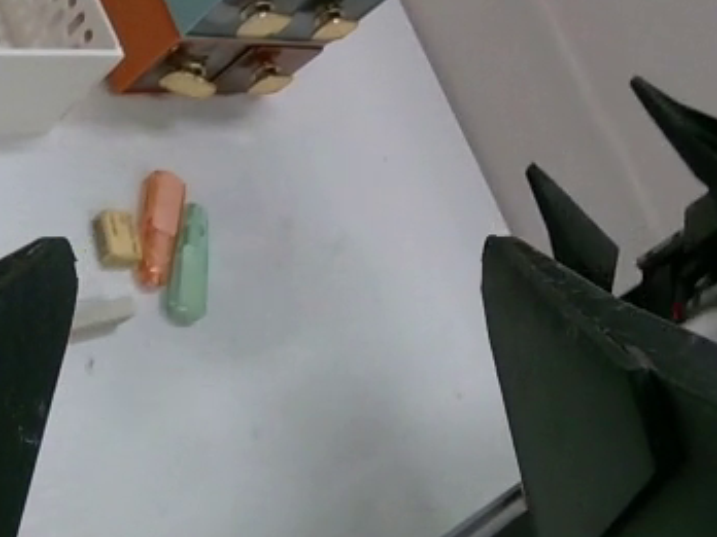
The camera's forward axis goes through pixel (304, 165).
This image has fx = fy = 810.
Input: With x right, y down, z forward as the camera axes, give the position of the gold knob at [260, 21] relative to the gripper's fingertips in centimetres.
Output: (-2.2, -10.8, 36.5)
